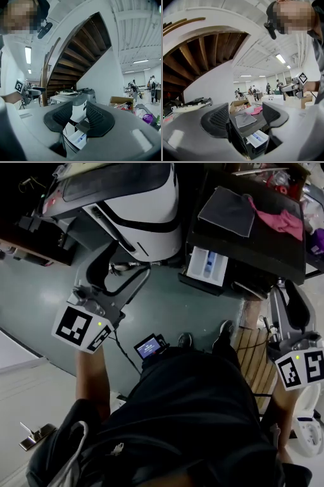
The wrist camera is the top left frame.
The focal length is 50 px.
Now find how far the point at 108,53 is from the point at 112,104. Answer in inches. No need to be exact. approx 62 inches
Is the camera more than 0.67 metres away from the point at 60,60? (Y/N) Y.
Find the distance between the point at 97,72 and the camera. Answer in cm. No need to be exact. That's 161 centimetres.
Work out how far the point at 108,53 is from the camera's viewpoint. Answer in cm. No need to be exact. It's 138 centimetres away.
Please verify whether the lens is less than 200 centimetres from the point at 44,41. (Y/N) Y.
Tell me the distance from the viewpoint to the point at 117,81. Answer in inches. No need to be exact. Estimated at 49 inches.
